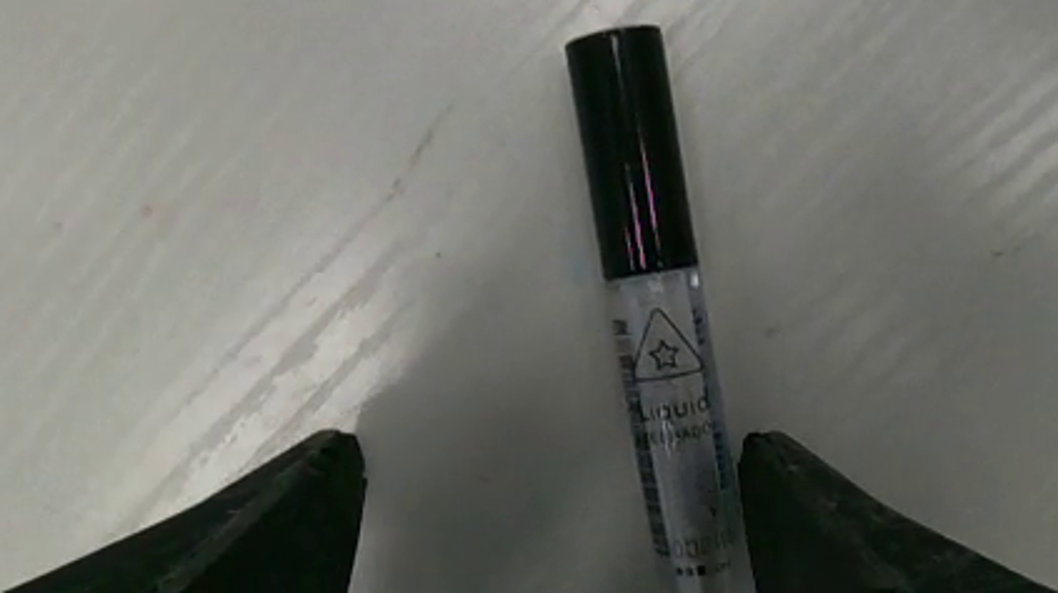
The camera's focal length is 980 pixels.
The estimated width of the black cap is 0.013 meters.
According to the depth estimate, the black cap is 0.133 meters from the camera.
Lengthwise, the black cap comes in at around 0.033 meters.
